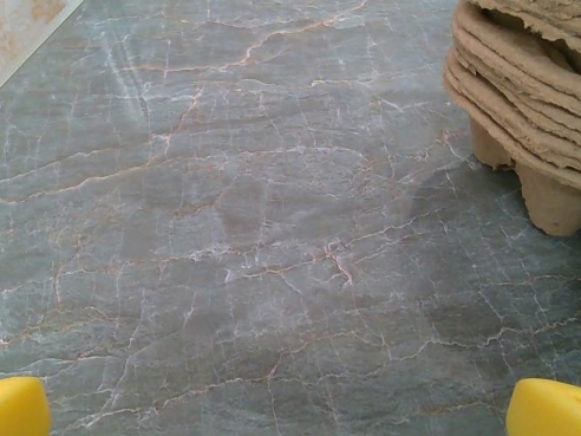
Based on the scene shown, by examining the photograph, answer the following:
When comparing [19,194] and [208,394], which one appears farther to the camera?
[19,194]

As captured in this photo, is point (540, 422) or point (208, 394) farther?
point (208, 394)

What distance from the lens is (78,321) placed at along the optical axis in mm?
178

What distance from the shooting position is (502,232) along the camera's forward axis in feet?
0.639

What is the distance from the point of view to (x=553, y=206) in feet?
0.571

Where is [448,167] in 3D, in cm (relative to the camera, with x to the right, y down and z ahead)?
(7.3, -2.4, 22.0)

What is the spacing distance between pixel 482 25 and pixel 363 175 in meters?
0.081

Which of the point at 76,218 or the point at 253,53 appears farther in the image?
the point at 253,53

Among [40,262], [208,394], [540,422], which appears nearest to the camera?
[540,422]

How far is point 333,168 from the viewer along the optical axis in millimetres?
224

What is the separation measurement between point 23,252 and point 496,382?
0.651 ft

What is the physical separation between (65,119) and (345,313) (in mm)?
196

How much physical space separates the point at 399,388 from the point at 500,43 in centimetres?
11.7

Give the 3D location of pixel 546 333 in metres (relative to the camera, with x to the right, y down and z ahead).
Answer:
(0.090, 0.041, 0.166)

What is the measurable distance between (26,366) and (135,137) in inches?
5.04

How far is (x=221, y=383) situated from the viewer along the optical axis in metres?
0.160

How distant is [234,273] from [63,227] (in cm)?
8.7

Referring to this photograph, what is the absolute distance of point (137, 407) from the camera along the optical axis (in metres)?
0.156

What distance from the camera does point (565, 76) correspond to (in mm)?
135

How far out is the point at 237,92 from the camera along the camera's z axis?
0.267m

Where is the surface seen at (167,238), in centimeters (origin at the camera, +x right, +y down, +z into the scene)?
(-5.4, 0.9, 20.2)

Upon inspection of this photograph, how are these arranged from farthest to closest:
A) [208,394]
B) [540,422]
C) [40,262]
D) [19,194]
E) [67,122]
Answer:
[67,122], [19,194], [40,262], [208,394], [540,422]

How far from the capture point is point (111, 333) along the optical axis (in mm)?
175
